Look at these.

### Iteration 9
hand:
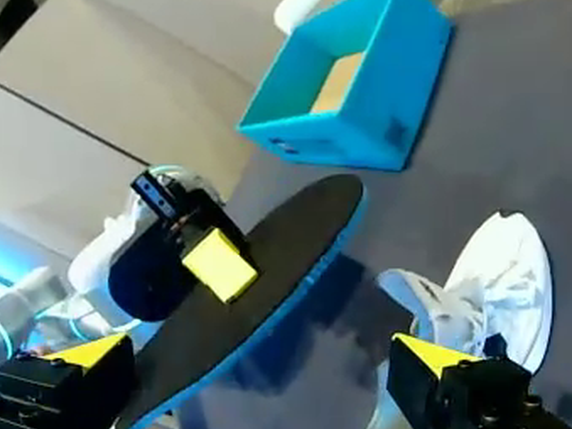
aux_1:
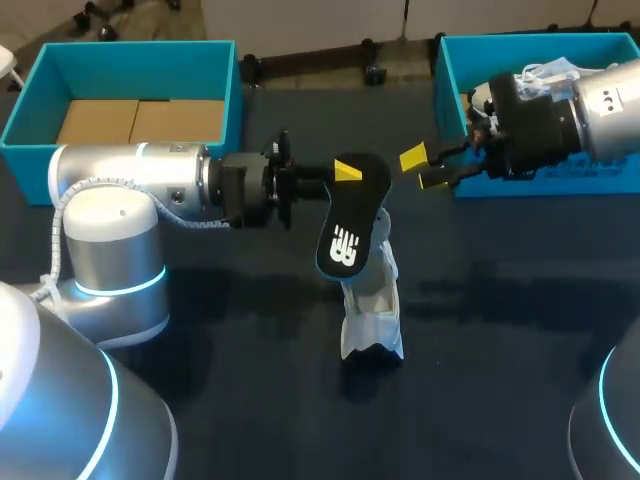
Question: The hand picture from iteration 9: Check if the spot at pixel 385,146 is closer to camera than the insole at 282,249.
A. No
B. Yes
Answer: A

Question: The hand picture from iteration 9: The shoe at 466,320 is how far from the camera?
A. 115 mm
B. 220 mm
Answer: B


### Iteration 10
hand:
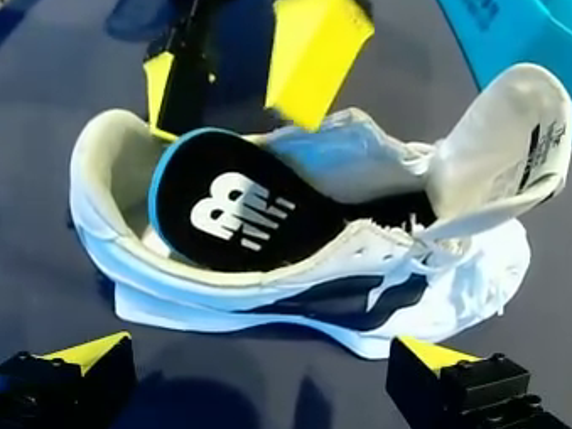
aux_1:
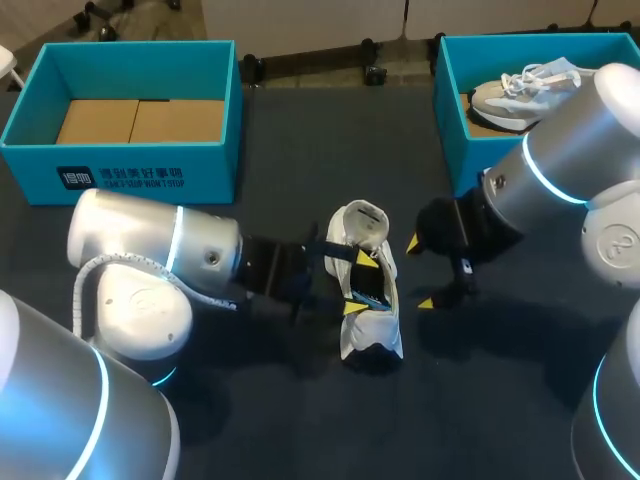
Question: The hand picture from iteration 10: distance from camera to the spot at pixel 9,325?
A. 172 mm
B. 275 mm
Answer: A

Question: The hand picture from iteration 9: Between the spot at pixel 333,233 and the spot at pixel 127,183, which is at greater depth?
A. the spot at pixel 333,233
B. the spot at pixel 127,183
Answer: B

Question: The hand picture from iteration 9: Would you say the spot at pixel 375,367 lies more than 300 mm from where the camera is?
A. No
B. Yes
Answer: B

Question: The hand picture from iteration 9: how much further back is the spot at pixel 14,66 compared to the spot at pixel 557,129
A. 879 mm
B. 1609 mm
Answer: A

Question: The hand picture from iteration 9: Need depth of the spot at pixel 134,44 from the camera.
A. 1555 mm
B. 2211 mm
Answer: A

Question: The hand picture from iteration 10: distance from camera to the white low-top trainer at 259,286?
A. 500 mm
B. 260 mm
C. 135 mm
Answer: C

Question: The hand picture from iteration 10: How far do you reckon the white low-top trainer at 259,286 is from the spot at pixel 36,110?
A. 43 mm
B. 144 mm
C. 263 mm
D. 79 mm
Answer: C

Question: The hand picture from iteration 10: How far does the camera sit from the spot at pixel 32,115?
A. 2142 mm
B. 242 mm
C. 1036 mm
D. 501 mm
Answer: B

